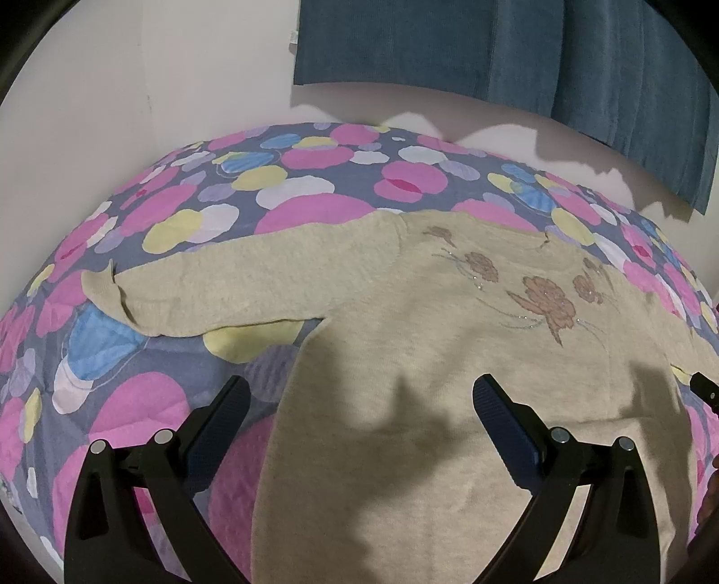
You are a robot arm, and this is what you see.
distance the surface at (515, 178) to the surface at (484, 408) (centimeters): 59.9
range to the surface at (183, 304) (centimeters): 23.3
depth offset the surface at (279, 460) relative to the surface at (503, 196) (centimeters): -29.2
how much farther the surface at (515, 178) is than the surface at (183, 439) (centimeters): 44.4
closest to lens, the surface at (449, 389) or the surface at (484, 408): surface at (484, 408)
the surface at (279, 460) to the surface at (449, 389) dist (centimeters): 12.4
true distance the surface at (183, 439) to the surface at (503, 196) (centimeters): 53.6
